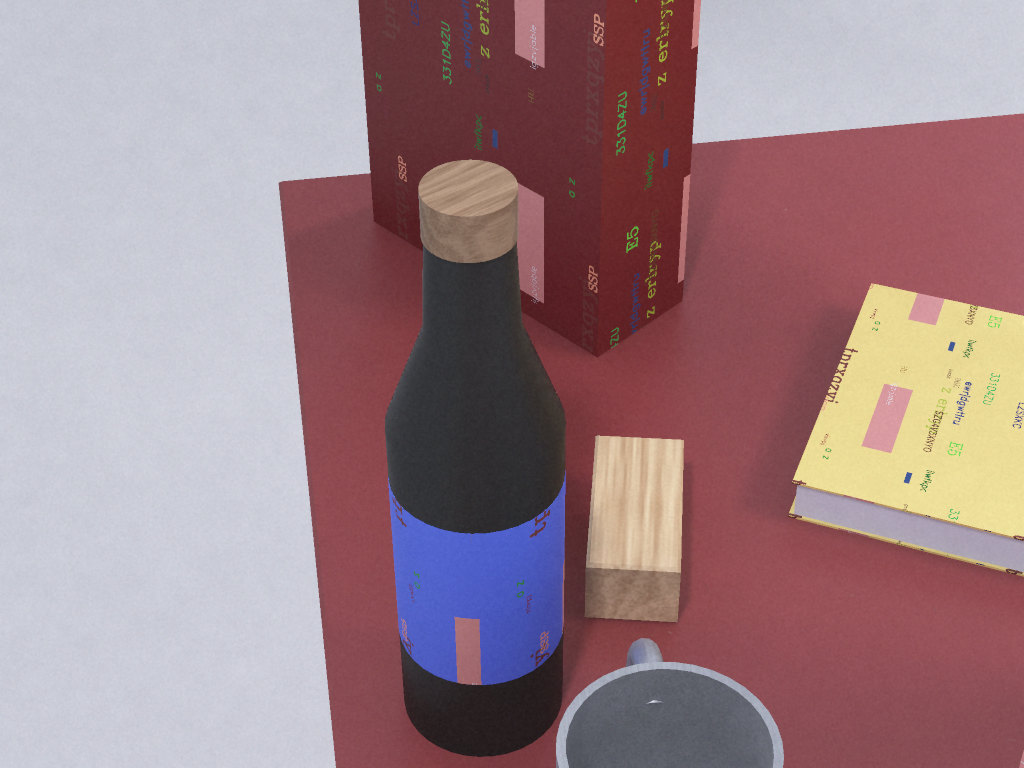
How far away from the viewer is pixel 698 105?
8.177 ft

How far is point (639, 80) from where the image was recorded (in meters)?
0.79

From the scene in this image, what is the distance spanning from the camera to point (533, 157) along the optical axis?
83.0 cm

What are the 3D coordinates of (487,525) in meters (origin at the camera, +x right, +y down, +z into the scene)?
(-0.008, 0.046, 0.617)

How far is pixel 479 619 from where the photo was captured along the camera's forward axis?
64.6 centimetres

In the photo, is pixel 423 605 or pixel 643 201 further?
pixel 643 201

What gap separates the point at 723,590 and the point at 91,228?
5.483 feet

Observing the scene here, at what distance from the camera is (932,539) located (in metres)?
0.77

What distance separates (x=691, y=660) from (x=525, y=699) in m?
0.08

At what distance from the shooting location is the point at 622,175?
0.81 m

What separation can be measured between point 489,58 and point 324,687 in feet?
3.36

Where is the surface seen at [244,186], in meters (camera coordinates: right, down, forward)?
(-0.333, -0.246, 2.359)

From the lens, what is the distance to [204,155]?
2413 millimetres

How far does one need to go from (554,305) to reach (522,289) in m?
0.02

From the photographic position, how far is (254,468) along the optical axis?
196.6 cm

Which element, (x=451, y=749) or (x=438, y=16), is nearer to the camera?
(x=451, y=749)

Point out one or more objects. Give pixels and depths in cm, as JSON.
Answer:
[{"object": "block", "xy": [635, 529], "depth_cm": 73.9}]

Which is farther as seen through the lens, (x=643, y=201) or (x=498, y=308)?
(x=643, y=201)
